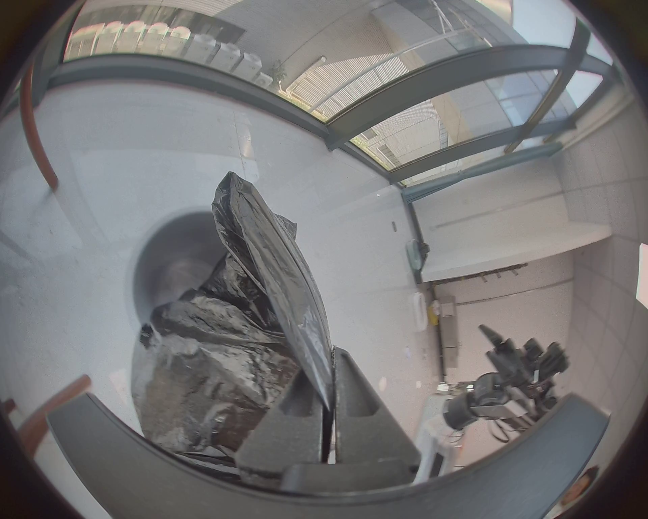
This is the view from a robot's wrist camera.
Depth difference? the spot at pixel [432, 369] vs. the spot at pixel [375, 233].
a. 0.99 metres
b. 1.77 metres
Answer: a.
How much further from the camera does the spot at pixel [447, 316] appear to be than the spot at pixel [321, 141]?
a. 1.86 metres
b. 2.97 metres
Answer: a.
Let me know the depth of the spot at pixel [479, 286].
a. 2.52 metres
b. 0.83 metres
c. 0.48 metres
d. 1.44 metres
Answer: a.
